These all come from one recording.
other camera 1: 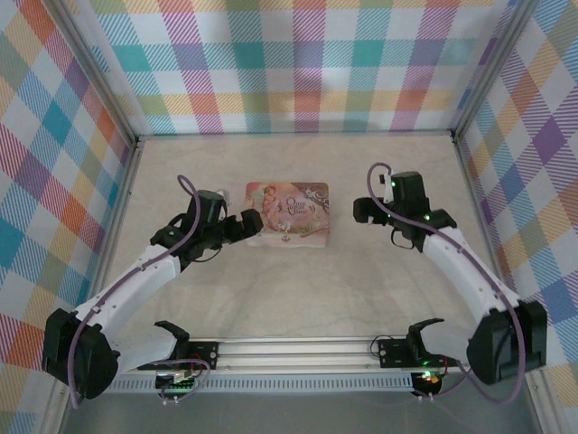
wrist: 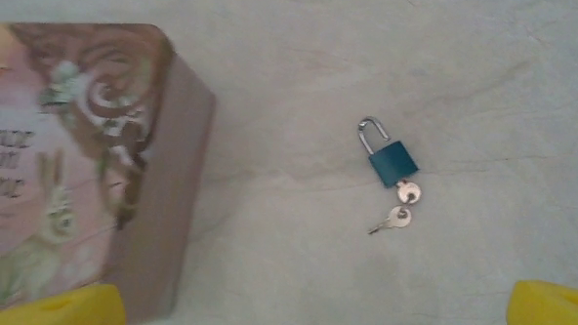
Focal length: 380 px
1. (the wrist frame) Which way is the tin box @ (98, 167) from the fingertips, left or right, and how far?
114 mm left
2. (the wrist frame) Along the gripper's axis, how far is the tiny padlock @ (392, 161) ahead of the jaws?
160 mm
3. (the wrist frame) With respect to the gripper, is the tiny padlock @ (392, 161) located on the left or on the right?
right
